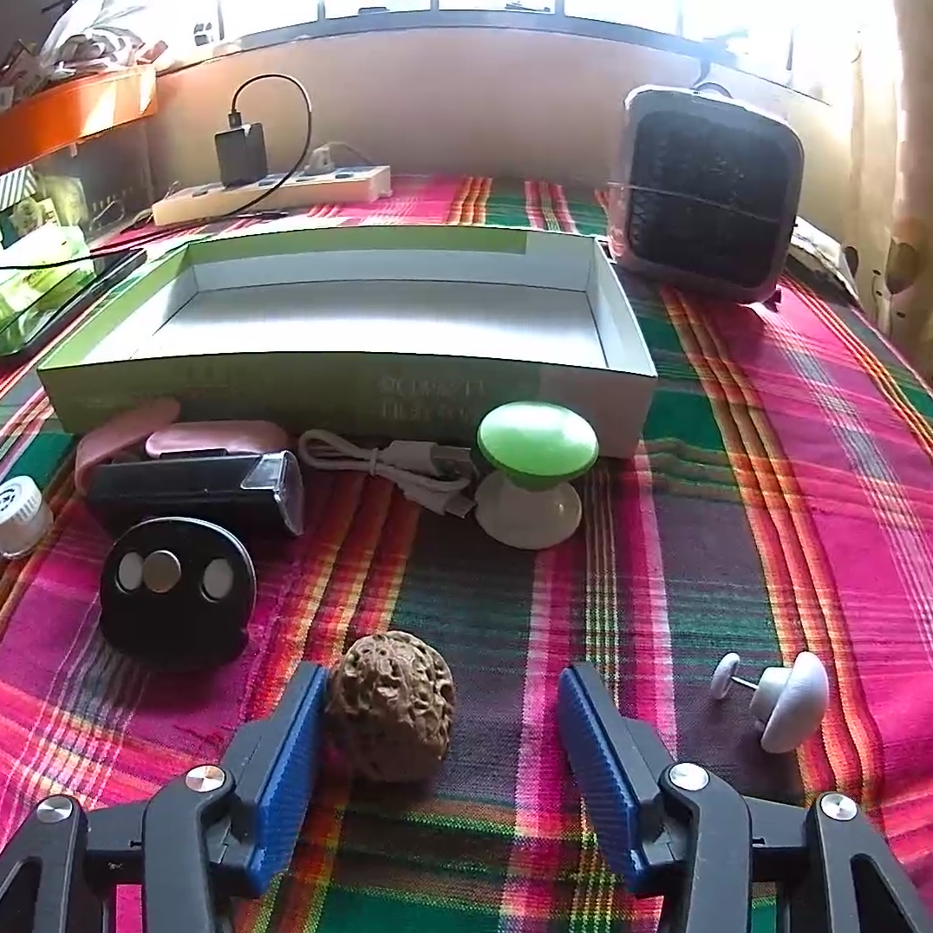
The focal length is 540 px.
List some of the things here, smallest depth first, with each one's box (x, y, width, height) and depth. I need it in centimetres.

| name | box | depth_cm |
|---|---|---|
| white mushroom-shaped knob | [710, 652, 119, 102] | 9.8 |
| brown walnut | [324, 631, 131, 151] | 10.0 |
| black oval case | [100, 517, 156, 153] | 12.3 |
| green and white knob | [476, 401, 122, 149] | 13.9 |
| pink strap | [75, 397, 105, 96] | 16.1 |
| white USB cable | [297, 429, 178, 88] | 16.6 |
| black portable heater | [609, 87, 195, 216] | 23.3 |
| white power strip | [153, 166, 238, 61] | 40.7 |

